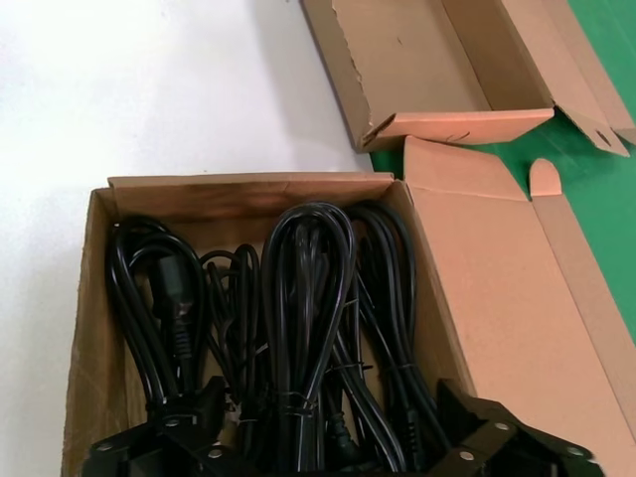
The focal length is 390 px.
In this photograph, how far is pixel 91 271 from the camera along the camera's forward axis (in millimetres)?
187

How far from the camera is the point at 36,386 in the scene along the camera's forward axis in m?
0.200

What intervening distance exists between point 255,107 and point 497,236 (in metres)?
0.226

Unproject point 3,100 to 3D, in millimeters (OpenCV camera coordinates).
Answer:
(-202, -89, 246)

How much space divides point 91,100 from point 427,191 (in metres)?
0.245

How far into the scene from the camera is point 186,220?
246 mm

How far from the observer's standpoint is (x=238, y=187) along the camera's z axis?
0.225 m

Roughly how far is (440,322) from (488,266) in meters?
0.096

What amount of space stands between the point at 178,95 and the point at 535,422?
1.164 feet

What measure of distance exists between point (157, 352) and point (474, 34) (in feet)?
1.380

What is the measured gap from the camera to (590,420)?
29.4cm

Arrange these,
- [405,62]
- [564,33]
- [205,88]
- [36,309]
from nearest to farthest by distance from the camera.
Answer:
1. [36,309]
2. [205,88]
3. [405,62]
4. [564,33]

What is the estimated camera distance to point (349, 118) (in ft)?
1.031

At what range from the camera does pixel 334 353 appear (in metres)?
0.215

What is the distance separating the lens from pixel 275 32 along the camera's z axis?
34.6 cm

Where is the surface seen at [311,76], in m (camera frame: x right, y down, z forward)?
(-0.007, -0.144, 0.340)

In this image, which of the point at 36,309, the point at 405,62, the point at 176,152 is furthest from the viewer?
the point at 405,62

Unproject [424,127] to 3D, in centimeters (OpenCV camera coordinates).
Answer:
(7.9, -8.5, 29.3)

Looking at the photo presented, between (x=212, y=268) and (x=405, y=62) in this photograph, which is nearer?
(x=212, y=268)

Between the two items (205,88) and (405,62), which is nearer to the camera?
(205,88)

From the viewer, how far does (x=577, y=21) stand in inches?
20.21

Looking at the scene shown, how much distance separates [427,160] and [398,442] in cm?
19.8

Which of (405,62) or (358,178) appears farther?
(405,62)
